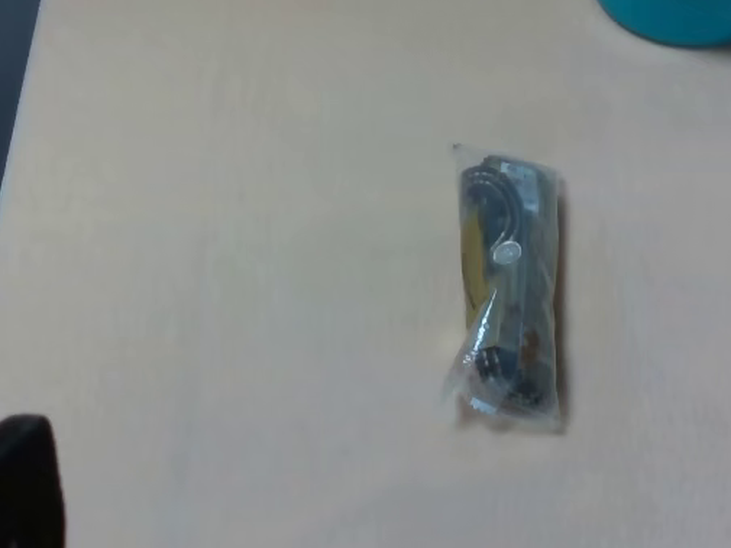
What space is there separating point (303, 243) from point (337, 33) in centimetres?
15.4

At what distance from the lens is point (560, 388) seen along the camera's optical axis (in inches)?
14.85

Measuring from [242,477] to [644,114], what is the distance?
0.911ft

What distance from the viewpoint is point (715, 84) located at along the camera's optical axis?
0.472m

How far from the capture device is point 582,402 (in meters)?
0.372

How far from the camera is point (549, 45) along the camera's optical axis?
19.75 inches

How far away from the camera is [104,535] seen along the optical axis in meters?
0.361

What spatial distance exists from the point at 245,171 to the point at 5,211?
0.125 meters

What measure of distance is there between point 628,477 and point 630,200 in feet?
0.475

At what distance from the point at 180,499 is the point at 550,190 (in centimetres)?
20.9

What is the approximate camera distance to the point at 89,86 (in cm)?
51.2

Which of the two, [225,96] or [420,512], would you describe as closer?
[420,512]

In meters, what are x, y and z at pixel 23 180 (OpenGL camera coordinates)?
(-0.182, 0.050, -0.476)

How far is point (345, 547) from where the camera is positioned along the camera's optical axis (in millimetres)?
348

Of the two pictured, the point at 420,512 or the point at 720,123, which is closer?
the point at 420,512

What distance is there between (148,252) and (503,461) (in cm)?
20.3

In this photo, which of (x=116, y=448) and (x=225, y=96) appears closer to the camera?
(x=116, y=448)

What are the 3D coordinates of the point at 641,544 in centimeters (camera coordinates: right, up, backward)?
(10.4, -10.2, -33.6)

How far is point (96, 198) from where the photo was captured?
46.4cm

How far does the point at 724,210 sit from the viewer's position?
423 millimetres

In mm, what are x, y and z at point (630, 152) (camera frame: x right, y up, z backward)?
(136, 63, -450)
